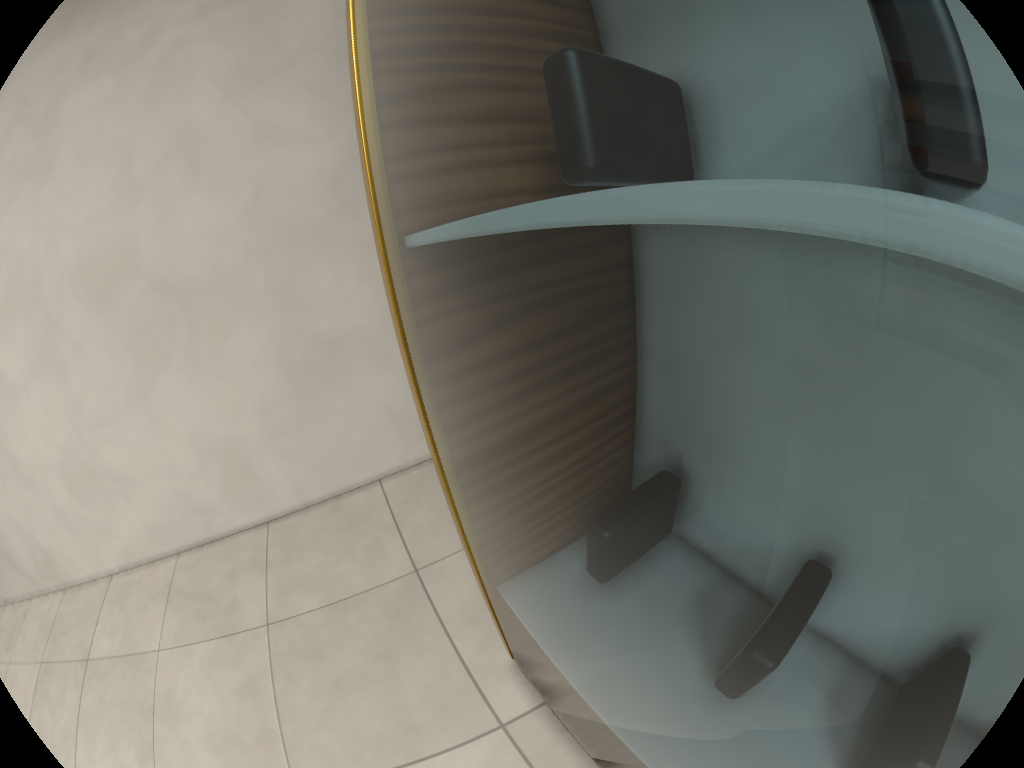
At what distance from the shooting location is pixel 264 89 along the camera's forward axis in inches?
30.26

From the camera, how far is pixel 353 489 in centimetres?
148.5

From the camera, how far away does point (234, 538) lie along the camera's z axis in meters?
1.187

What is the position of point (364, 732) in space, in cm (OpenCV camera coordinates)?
(-37.4, 88.2, 53.3)

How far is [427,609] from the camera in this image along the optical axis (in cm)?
91.1

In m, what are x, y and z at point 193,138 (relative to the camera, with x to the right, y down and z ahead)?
(-1.169, -0.901, 0.697)

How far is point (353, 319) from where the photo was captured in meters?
1.279

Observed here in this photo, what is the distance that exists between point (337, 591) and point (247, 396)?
813 mm

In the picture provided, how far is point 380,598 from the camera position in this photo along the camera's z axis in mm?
951

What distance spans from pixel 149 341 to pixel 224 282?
410 millimetres

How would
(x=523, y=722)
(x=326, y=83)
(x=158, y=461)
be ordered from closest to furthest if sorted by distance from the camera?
(x=523, y=722) < (x=326, y=83) < (x=158, y=461)

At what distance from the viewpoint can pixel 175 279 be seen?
850 mm

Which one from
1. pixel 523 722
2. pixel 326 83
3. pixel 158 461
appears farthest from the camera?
pixel 158 461

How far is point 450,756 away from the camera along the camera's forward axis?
49.1 centimetres

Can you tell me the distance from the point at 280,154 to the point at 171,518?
5.378 feet

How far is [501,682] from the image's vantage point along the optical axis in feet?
2.233

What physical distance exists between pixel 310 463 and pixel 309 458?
0.025 m

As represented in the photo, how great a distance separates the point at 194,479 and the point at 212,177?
122.6cm

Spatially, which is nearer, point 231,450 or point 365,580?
point 365,580

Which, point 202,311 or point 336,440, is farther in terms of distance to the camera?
point 336,440

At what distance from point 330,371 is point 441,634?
3.397 feet

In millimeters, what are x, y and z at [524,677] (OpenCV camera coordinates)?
(32, 745, 688)

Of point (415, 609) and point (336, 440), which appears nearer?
point (415, 609)
